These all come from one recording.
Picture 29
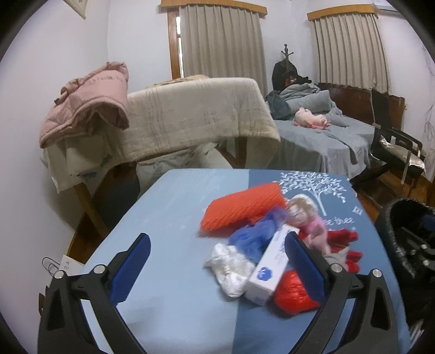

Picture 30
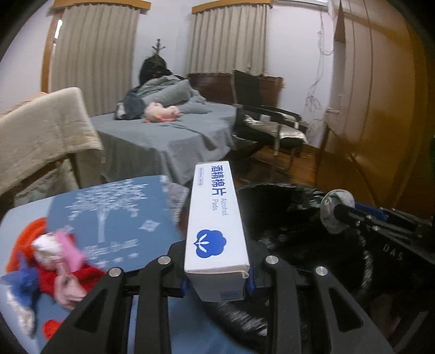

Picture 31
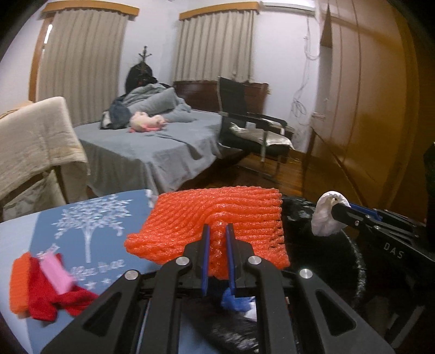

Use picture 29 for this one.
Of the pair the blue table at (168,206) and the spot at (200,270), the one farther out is the blue table at (168,206).
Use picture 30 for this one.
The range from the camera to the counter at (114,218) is 10.8 inches.
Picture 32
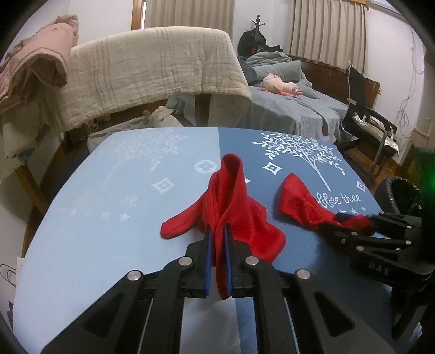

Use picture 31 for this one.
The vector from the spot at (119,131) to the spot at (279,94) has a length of 83.0 inches.
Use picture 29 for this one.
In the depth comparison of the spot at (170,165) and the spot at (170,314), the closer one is the spot at (170,314).
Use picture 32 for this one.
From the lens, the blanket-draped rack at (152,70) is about 15.9 inches away.
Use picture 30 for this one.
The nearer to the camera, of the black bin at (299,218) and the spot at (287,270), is the spot at (287,270).
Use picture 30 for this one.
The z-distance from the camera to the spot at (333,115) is 47.0 inches.
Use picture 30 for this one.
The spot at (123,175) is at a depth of 42.5 inches.
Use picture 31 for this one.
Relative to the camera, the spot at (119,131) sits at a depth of 45.6 inches.
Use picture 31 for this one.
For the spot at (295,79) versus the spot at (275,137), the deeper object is the spot at (295,79).
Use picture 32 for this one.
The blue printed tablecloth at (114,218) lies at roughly 6.5 inches from the camera.
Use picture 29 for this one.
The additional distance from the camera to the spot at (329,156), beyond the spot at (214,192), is 14.7 inches.
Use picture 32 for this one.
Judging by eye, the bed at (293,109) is 30.0 inches from the camera.
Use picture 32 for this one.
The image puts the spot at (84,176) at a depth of 8.7 inches.
